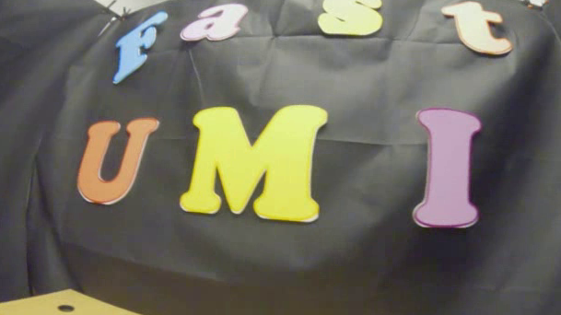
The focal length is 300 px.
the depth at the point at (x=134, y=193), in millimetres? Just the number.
797
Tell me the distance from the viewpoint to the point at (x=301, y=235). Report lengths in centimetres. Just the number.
64.5
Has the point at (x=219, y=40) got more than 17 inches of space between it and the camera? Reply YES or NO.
YES
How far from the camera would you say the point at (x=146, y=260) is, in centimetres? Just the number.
71.4
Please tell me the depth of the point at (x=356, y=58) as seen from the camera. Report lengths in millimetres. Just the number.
787
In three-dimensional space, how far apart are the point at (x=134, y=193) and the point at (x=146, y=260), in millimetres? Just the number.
219
